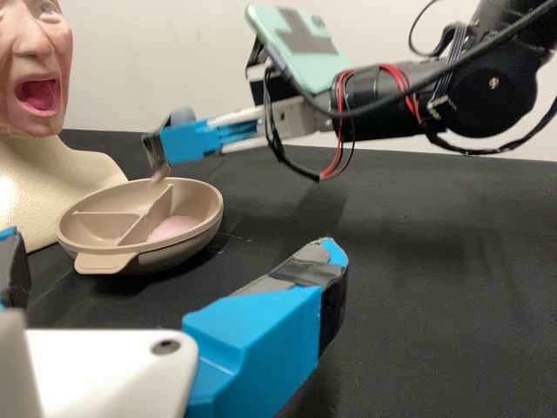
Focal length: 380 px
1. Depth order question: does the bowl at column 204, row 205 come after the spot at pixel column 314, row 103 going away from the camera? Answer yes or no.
Yes
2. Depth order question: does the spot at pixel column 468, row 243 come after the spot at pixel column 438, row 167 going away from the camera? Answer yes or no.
No
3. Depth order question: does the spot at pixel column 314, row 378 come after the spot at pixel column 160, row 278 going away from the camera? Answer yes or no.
No
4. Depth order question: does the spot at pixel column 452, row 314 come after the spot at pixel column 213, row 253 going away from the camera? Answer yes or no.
No
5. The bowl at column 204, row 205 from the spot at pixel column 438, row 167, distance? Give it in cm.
36.6
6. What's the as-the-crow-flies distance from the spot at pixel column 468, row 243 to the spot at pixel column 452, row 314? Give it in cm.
11.7
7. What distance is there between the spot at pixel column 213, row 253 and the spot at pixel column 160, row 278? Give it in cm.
6.2
